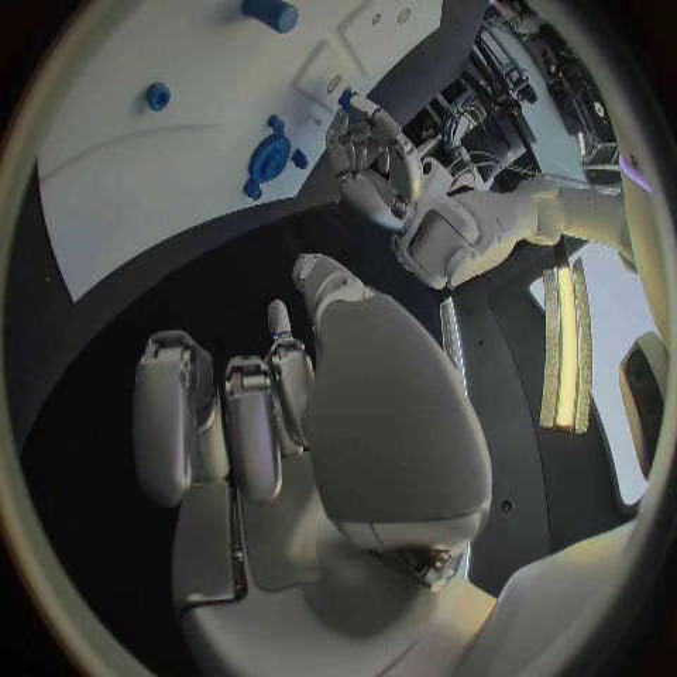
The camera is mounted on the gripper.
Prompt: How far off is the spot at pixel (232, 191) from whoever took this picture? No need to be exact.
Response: 20cm

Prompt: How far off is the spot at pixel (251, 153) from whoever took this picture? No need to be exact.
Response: 18cm

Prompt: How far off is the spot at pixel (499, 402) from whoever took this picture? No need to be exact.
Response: 120cm

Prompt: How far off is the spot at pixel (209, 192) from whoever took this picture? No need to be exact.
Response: 17cm

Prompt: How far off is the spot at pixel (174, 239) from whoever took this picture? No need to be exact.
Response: 18cm

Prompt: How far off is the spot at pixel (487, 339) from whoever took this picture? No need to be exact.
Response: 161cm

